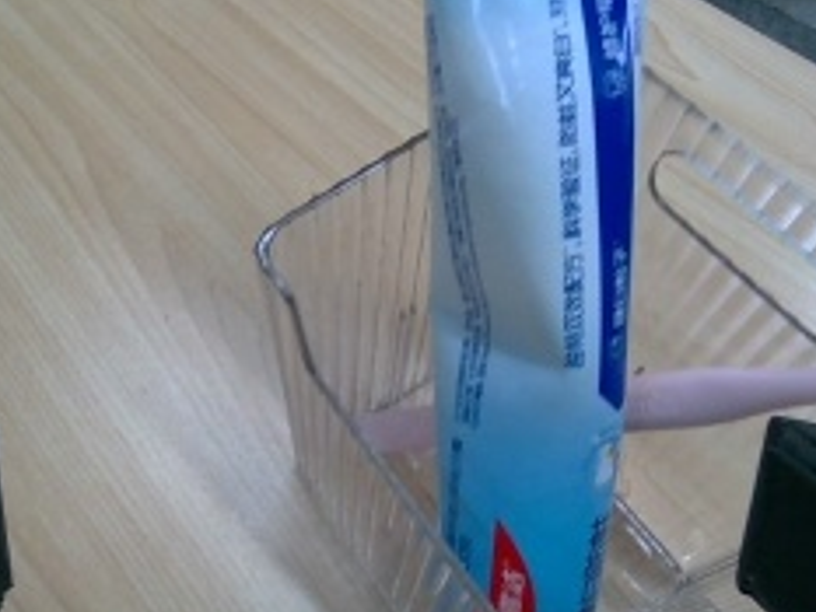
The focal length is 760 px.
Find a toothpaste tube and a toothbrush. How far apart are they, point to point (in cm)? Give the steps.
Toothpaste tube: pixel (534, 40), depth ≈ 13.0 cm
Toothbrush: pixel (684, 396), depth ≈ 16.0 cm
Gap across the image ≈ 7.4 cm
Depth gap = 16.0 - 13.0 = 3.0 cm
Distance = sqrt(gap across the image^2 + depth gap^2) = sqrt(7.4^2 + 3.0^2) = 8.0 cm
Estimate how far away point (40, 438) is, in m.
0.248
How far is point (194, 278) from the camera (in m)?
0.276
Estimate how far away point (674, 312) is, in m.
0.192
